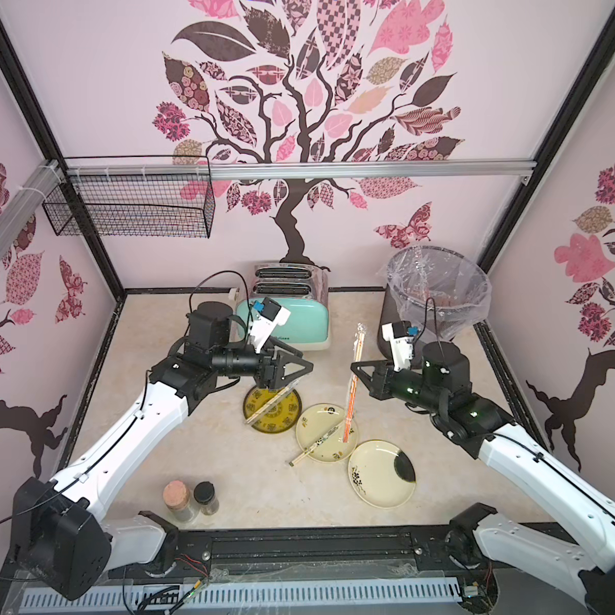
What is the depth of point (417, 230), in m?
1.137
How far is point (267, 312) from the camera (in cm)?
63.0
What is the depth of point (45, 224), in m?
0.852
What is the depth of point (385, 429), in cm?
92.7
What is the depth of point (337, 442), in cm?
89.7
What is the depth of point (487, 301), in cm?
84.9
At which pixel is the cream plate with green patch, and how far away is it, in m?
(381, 474), 0.859 m
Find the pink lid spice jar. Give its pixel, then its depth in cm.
(177, 494), 72.6 cm
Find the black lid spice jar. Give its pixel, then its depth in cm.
(204, 491), 73.9 cm
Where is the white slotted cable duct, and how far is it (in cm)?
(440, 589), 72.0 cm
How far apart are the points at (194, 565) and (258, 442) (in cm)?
28.1
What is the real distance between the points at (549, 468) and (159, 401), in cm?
52.6
